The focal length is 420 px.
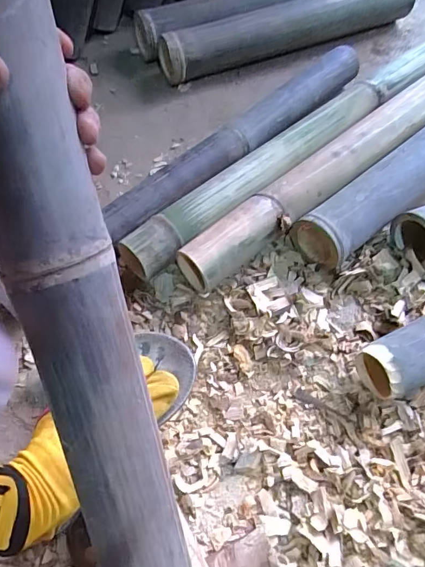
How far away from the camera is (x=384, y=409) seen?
1.547 ft

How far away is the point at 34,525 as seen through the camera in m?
0.32

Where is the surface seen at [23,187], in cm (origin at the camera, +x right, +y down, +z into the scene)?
(-9.5, -4.8, 20.4)

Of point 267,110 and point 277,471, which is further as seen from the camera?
point 267,110

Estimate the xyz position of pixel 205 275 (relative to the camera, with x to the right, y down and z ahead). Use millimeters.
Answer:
(-8, -9, 474)

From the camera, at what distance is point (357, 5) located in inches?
26.81

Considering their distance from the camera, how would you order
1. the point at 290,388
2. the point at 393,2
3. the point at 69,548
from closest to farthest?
the point at 69,548, the point at 290,388, the point at 393,2

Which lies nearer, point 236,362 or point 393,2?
point 236,362

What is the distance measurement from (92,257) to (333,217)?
0.35 metres

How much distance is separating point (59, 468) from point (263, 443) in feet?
0.70

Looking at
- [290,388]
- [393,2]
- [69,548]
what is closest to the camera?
[69,548]

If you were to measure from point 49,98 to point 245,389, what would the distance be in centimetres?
37.3

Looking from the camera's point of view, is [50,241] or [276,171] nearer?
[50,241]

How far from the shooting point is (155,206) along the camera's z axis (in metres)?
0.53

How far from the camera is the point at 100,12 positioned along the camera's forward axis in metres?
0.64

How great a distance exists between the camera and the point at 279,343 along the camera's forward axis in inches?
19.54

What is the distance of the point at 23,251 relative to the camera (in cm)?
21.1

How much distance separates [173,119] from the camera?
65.7 cm

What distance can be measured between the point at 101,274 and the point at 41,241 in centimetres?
3.7

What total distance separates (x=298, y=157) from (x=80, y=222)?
16.07 inches

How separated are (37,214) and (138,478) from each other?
6.65 inches

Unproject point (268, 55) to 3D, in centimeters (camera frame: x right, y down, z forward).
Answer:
(8.9, -37.1, 68.5)

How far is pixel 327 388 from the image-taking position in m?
0.49
